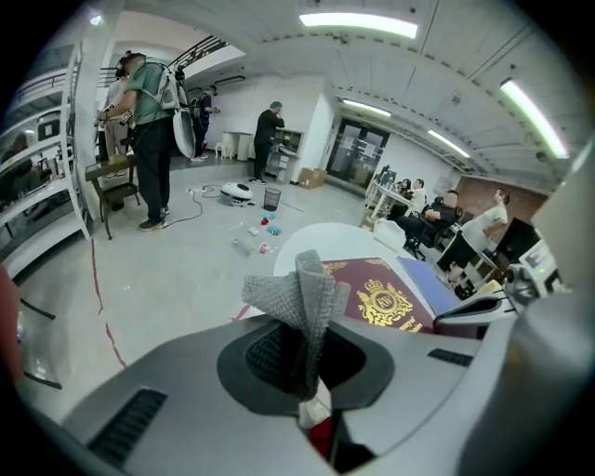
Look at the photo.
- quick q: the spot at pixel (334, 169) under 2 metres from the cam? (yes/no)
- No
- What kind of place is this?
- An indoor lab or workshop-style office
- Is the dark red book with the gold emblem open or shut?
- The dark red book is shut.
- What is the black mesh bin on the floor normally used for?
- It is normally used for holding waste.
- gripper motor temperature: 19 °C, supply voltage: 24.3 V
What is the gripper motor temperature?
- The gripper motor temperature is 19 °C.
